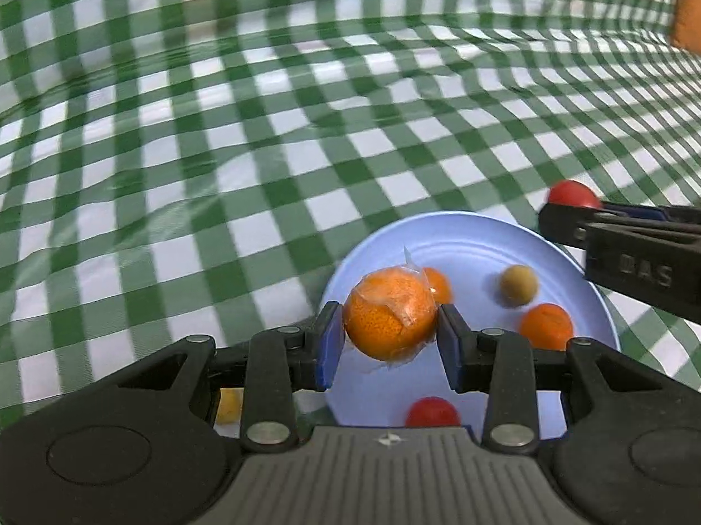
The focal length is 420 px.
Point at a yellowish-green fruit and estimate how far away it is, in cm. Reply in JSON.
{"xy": [519, 285], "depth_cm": 26.7}
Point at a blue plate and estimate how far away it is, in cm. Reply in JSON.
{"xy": [460, 236], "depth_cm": 29.5}
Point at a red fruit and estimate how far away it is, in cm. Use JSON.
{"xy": [433, 412], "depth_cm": 20.6}
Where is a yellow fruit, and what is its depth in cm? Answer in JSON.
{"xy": [230, 405], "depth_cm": 19.6}
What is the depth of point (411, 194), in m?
0.330
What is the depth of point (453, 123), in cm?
39.8
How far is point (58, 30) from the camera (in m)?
0.290
